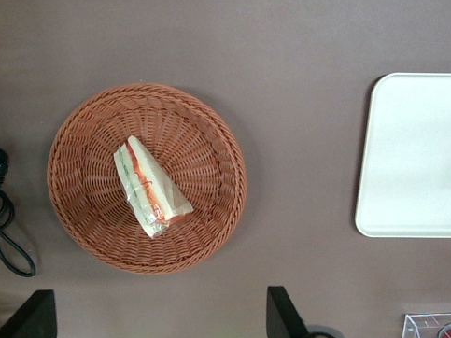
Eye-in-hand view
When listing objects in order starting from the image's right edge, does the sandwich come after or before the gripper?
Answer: after
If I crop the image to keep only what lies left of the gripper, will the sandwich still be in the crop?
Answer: yes
